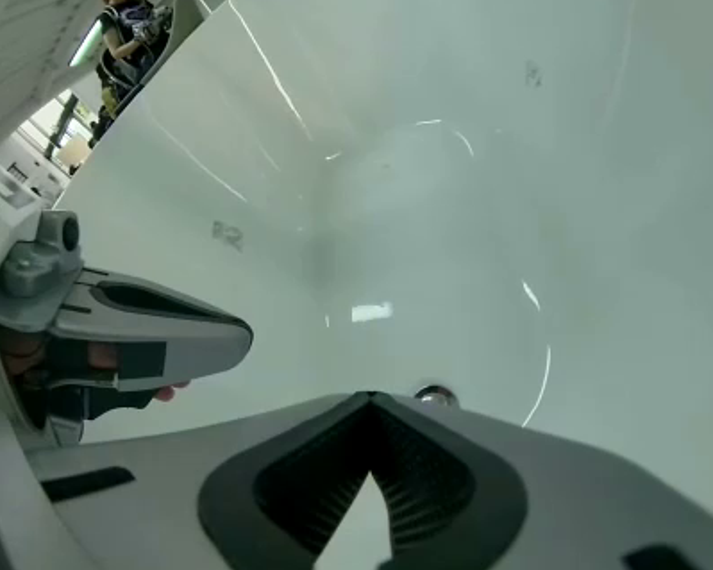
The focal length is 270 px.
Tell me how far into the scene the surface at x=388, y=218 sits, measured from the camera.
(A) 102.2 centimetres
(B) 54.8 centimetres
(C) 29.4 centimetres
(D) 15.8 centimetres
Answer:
(B) 54.8 centimetres
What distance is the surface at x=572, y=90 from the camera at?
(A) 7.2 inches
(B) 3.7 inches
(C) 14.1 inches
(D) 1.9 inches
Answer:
(A) 7.2 inches
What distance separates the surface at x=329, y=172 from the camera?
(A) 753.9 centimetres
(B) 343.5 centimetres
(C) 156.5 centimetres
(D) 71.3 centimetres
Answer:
(D) 71.3 centimetres
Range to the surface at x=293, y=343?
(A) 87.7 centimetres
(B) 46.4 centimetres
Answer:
(B) 46.4 centimetres
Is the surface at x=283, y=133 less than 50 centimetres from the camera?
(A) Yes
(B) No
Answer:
(B) No
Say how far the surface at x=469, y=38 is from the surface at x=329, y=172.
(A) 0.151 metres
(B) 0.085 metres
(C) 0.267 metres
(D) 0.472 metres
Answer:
(D) 0.472 metres
